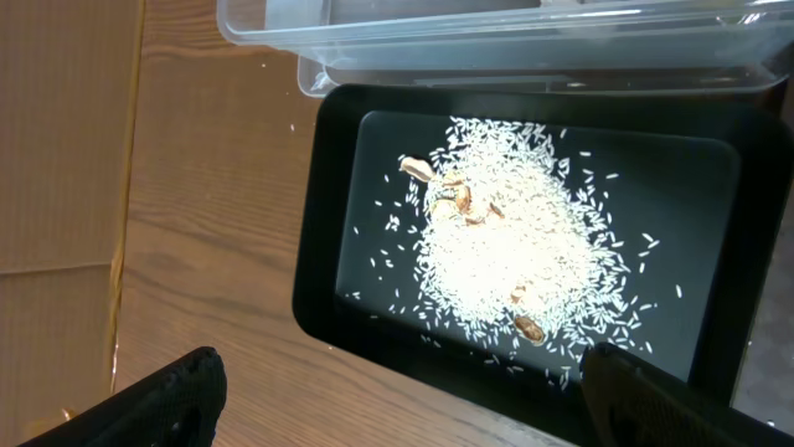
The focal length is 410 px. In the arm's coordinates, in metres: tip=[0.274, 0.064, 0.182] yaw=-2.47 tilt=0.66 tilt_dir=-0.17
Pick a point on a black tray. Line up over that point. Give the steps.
Black tray: pixel (328, 248)
Where the gripper would land: (529, 281)
Offset right in the picture ≈ -0.156 m
Offset up in the picture ≈ 0.018 m
Picture right, in the arm's axes = (cos(yaw), sin(yaw)) = (cos(-2.47), sin(-2.47)) = (-0.783, -0.622)
Picture up, in the arm's axes = (-sin(yaw), cos(yaw)) = (0.622, -0.783)
Move = offset right × picture right + offset up × picture up = -0.156 × (-0.783, -0.622) + 0.018 × (0.622, -0.783) = (0.133, 0.083) m
New position = tip + move = (0.274, 0.064) + (0.133, 0.083) = (0.407, 0.147) m
Distance to move = √(0.133² + 0.083²) = 0.157 m
Lined up to begin with (within 0.02 m)? 0.157 ≥ 0.02, so no
